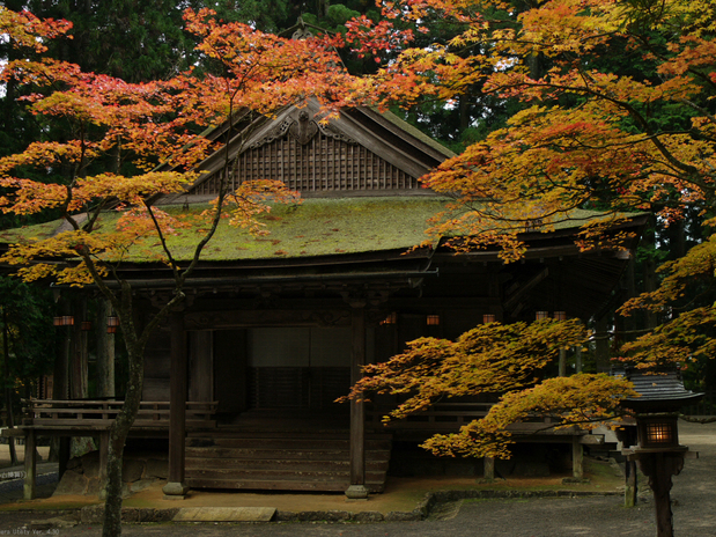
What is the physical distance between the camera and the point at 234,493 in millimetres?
13001

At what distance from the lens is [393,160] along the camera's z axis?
15.7 meters

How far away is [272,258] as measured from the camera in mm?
12119

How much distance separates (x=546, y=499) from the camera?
40.8ft

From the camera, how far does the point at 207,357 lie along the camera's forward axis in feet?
51.0

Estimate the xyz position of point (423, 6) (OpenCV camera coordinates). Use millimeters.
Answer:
(656, -2608, 7133)

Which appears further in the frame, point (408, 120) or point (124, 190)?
point (408, 120)

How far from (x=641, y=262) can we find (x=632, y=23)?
28820mm

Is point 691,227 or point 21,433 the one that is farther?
point 691,227

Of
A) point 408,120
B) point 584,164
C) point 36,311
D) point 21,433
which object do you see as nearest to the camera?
point 584,164

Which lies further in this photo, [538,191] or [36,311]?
[36,311]

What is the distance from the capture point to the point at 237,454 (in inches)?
539

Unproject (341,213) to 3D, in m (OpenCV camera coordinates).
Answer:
(-0.34, -1.15, 14.94)

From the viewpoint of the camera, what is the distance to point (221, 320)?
13213 mm

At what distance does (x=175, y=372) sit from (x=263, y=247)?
2755 millimetres

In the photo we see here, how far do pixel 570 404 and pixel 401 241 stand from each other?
18.0 feet

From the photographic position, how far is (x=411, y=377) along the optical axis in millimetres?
8766

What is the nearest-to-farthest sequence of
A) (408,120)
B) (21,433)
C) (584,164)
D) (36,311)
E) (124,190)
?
1. (584,164)
2. (124,190)
3. (21,433)
4. (36,311)
5. (408,120)

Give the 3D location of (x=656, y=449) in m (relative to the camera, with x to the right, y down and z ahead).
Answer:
(3.23, 1.96, 7.81)

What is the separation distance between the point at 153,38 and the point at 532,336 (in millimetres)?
19065

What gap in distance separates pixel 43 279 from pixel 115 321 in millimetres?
1699

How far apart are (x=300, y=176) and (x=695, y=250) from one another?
1022cm

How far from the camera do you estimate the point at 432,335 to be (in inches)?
574
